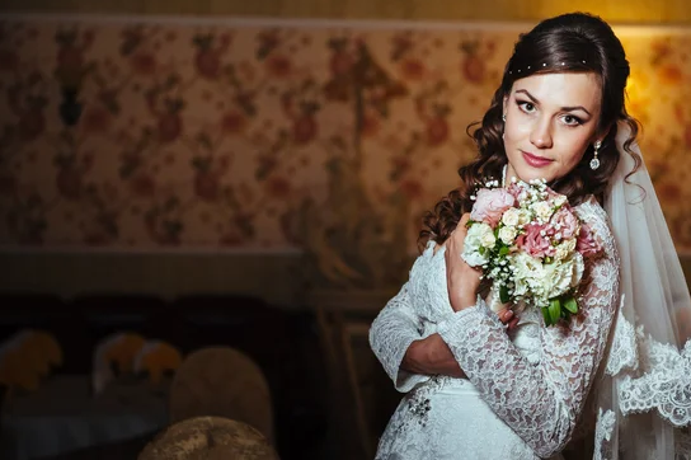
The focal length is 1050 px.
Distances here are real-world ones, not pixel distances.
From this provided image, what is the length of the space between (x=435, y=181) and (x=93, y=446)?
3.01 metres

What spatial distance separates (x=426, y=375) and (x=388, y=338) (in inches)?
4.3

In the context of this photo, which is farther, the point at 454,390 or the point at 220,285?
the point at 220,285

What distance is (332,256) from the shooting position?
19.8 ft

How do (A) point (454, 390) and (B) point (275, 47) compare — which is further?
(B) point (275, 47)

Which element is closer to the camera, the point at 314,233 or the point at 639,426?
the point at 639,426

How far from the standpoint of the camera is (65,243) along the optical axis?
633cm

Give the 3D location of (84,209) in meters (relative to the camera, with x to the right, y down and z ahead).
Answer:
(-1.57, -0.13, 6.30)

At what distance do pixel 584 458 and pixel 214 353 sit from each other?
1.74m

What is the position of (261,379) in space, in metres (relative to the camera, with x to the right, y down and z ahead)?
(-0.31, 0.55, 3.88)

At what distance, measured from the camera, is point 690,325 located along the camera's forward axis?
211cm

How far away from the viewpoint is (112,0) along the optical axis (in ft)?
20.6

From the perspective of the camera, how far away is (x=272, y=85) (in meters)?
6.29

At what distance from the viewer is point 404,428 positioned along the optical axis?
6.90 feet

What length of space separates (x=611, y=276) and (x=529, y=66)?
0.41m

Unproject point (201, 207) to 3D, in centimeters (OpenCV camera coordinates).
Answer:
(-87, -13, 630)

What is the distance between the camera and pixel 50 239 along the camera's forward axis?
6.32 meters

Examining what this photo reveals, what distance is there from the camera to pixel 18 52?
6.27 metres

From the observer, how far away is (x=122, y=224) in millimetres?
6311

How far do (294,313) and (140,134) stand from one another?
4.64 feet

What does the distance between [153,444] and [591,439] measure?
1.03 m
